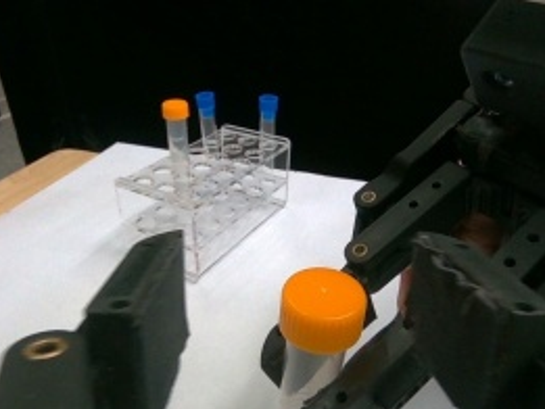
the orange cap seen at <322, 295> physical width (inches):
0.8
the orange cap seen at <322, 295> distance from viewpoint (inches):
4.3
